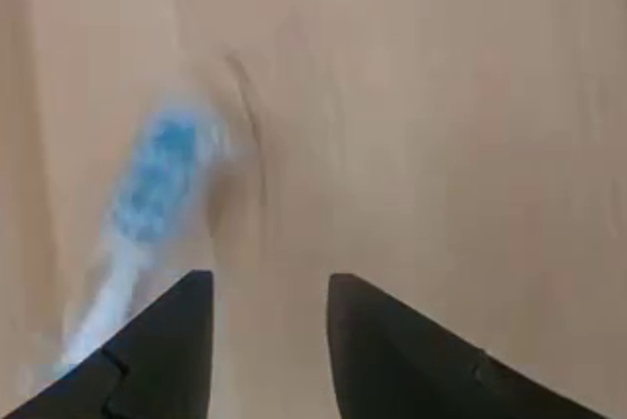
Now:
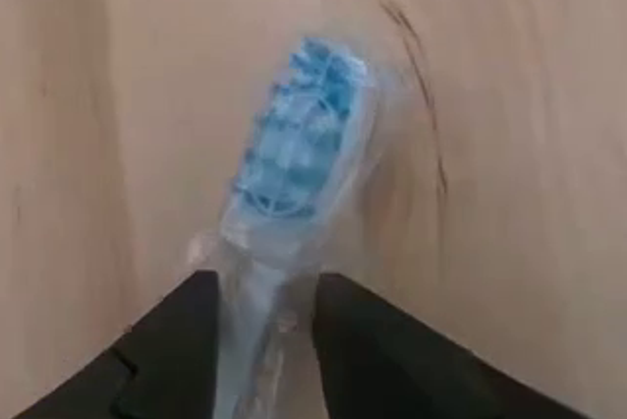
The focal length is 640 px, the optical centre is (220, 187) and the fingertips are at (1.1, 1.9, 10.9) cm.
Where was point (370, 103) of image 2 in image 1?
[212, 149]
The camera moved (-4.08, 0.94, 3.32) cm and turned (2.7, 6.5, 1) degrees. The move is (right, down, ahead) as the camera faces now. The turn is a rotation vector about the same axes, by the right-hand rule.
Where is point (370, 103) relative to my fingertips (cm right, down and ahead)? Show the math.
Match in image 1: (212, 149)
Lens distortion: small
Corrected for the turn = (212, 149) rotated by (-2.7, -6.5, -1) degrees = (139, 180)
Parallax in x = 139 - 370 = -231 px
Pixels from centre = 139 - 220 = -81 px
Depth = (focal length * move right - pixels from centre * move ahead) / parallax = (640 * (-4.08) - (-81) * 3.32) / (-231) = (-2611.2 - (-268.92)) / (-231) = -2342.28 / (-231) = 10.1 cm
Right of the camera = (x - centre x) * depth / focal length = (370 - 220) * 10.1 / 640 = 2.4 cm
Down from the camera = (y - centre y) * depth / focal length = (103 - 187) * 10.1 / 640 = -1.3 cm
Offset = (right, down, depth) - fingertips = (2.4, -1.3, 10.1) - (1.1, 1.9, 10.9) = (1.3, -3.2, -0.8) cm
Would closing now pinch that exact spot? no
